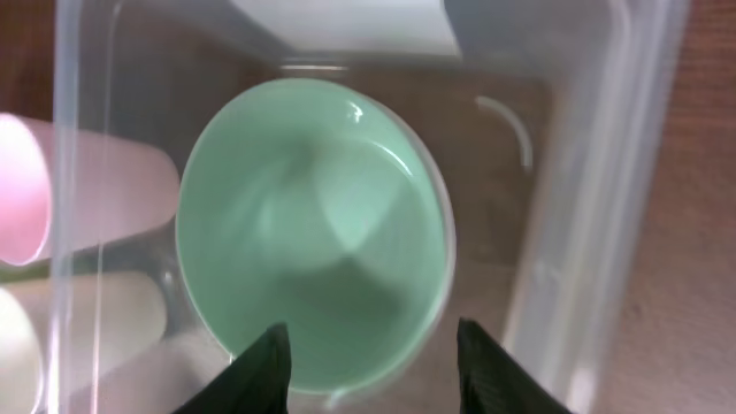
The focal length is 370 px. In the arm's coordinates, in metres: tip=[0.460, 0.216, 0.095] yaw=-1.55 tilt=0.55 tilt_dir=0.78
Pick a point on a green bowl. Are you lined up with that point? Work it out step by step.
Green bowl: pixel (312, 231)
Spot straight below the gripper: (426, 284)
Gap right in the image ≈ -0.060 m
Gap up in the image ≈ 0.018 m
Image right, in the arm's axes = (cos(yaw), sin(yaw)) = (cos(-1.55), sin(-1.55)) = (0.021, -1.000)
Image up, in the arm's axes = (-sin(yaw), cos(yaw)) = (1.000, 0.021)
Move = gap right × image right + gap up × image up = -0.060 × (0.021, -1.000) + 0.018 × (1.000, 0.021) = (0.017, 0.060) m
Target = tip + move = (0.460, 0.216) + (0.017, 0.060) = (0.477, 0.276) m
Distance to move = √(0.017² + 0.060²) = 0.062 m
Lined up (within 0.02 m)? 0.062 ≥ 0.02, so no
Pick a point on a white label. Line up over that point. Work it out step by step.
White label: pixel (346, 24)
Spot straight below the gripper: (426, 284)
Gap right in the image ≈ -0.024 m
Gap up in the image ≈ 0.100 m
Image right, in the arm's axes = (cos(yaw), sin(yaw)) = (cos(-1.55), sin(-1.55)) = (0.021, -1.000)
Image up, in the arm's axes = (-sin(yaw), cos(yaw)) = (1.000, 0.021)
Move = gap right × image right + gap up × image up = -0.024 × (0.021, -1.000) + 0.100 × (1.000, 0.021) = (0.099, 0.026) m
Target = tip + move = (0.460, 0.216) + (0.099, 0.026) = (0.559, 0.242) m
Distance to move = √(0.099² + 0.026²) = 0.102 m
Lined up before the move (within 0.02 m)? 0.102 ≥ 0.02, so no
